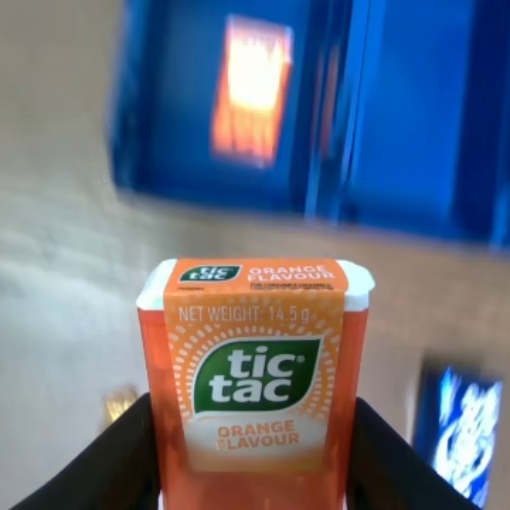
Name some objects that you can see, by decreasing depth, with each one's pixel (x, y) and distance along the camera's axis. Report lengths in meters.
1. orange packet: [257, 60]; 0.253 m
2. blue divided bin: [159, 142]; 0.246 m

